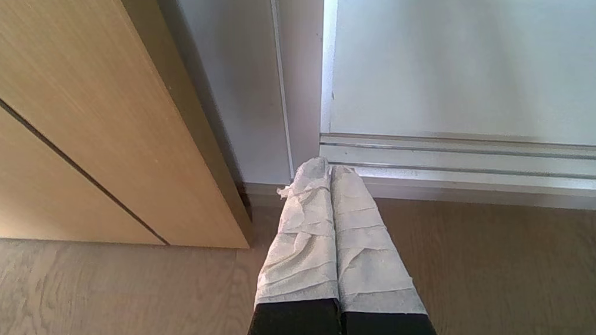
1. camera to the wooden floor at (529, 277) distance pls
72.0 cm
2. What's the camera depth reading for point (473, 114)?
80.1 cm
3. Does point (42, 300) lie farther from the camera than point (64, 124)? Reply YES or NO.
YES
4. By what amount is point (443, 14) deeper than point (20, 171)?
46.5 cm
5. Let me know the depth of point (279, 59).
45.6 cm
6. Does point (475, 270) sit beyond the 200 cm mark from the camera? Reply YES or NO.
NO
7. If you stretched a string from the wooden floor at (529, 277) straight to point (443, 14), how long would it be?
60.8 cm
